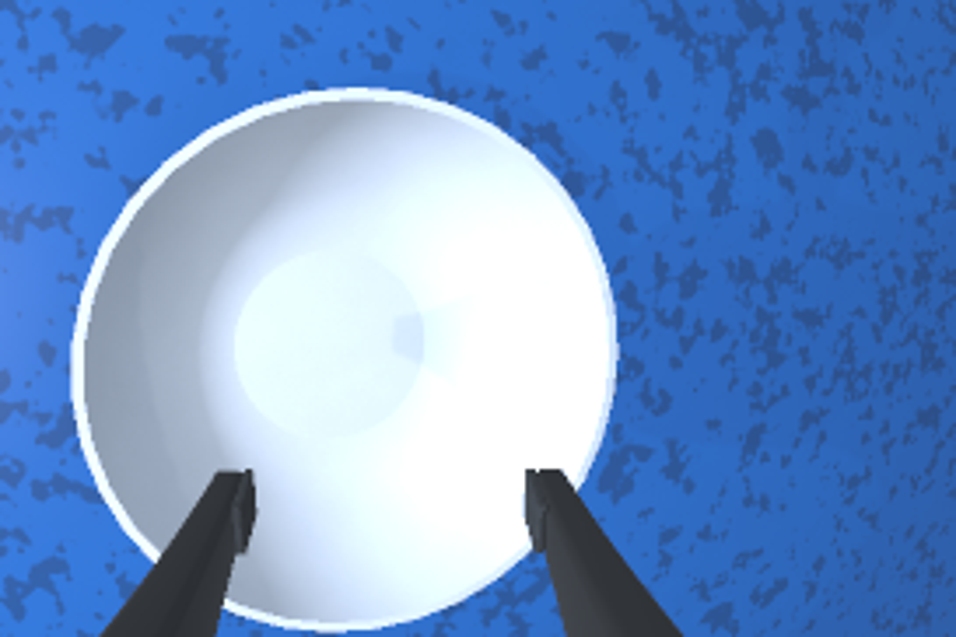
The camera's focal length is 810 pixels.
My fingers vs the bowl seen at 348,351: how far apart, left to right?
1.3 cm left
Is the pointing axis of your fingers within 5 cm of pixel 40,309?
A) Yes B) No
B
In this wrist-cam shot, is pixel 127,257 on the left or the right side of the fingers?
A) left B) right
A
What forward advance puts the fingertips level with the bowl seen at 348,351?
A) 10.7 cm B) 7.4 cm
A
Using the camera on my hand, how far up or down is pixel 127,257 from where I point?
A) 3.2 cm up B) 3.2 cm down
A
